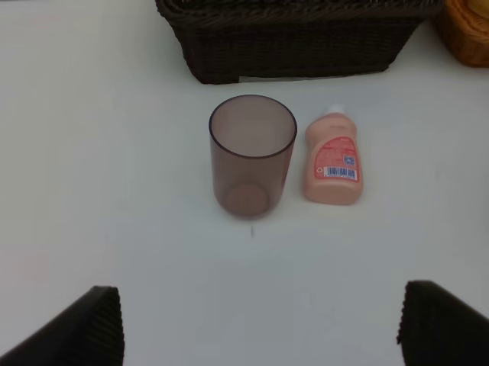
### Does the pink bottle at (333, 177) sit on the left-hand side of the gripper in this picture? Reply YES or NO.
NO

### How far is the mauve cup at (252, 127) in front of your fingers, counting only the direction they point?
In the gripper's forward direction, the gap from the tips to the mauve cup at (252, 127) measures 26.2 cm.

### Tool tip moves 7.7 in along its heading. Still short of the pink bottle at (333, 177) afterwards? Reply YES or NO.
YES

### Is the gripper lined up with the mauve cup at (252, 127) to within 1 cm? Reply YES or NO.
NO

